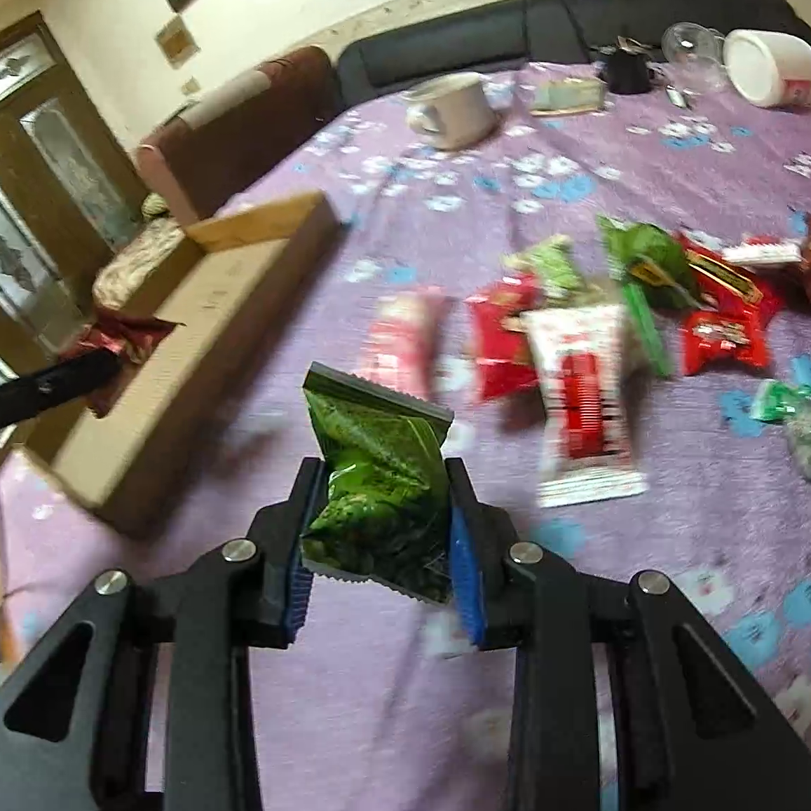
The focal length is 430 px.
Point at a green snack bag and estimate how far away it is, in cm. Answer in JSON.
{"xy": [381, 526], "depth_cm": 9.2}
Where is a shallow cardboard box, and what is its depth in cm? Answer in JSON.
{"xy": [128, 462], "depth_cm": 19.4}
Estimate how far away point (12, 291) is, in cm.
211.5
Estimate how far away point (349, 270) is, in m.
0.301
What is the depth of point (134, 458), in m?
0.198
